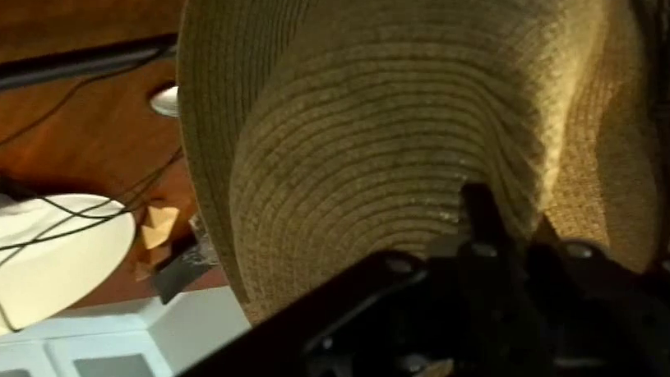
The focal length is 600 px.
- I want the one farther from the camera, the surface at column 421, row 182 or the surface at column 59, row 40.
- The surface at column 59, row 40.
- I want the one farther from the camera, the surface at column 59, row 162 or the surface at column 475, row 135.
- The surface at column 59, row 162.
- I want the one farther from the camera, the tan woven straw sun hat seen at column 419, row 101 or the surface at column 630, row 300.
- The tan woven straw sun hat seen at column 419, row 101.
- I want the one farther from the camera, the surface at column 605, row 204 or the surface at column 510, row 260.
- The surface at column 605, row 204.
- Length of the straight line joining the surface at column 59, row 162 and the tan woven straw sun hat seen at column 419, row 101, in millimetres?
- 504 millimeters.
